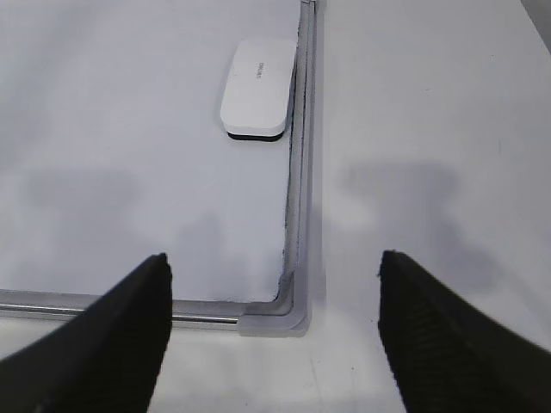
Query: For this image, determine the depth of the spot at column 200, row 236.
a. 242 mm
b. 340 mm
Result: b
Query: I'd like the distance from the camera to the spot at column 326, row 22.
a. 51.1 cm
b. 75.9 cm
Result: a
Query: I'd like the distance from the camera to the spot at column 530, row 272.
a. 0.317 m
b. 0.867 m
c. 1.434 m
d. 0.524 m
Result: a
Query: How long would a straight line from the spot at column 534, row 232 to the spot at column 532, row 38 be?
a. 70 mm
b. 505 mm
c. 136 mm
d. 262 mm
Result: d
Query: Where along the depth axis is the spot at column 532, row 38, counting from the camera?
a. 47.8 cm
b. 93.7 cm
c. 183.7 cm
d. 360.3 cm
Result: a
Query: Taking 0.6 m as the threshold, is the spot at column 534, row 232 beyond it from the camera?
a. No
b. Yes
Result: a
